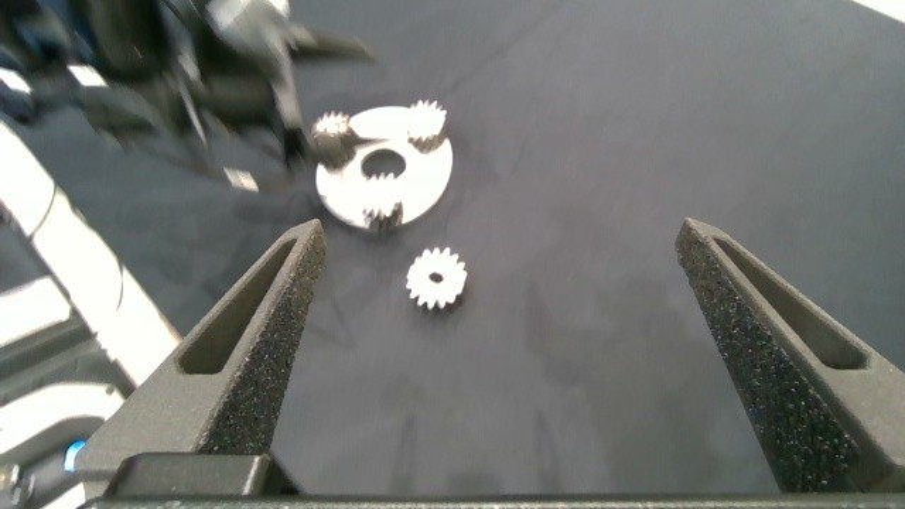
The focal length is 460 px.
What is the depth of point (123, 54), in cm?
28.6
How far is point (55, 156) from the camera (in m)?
0.510
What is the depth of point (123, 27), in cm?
27.8
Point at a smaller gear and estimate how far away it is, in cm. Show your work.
Position in the image: (439, 275)
Edges: (436, 248), (436, 307)
Size in the image = 307 − 248 = 59 px
Actual size ≈ 5.6 cm
Depth = focal length × actual size / size in the image = 460 × 5.6 / 59 = 43.7 cm
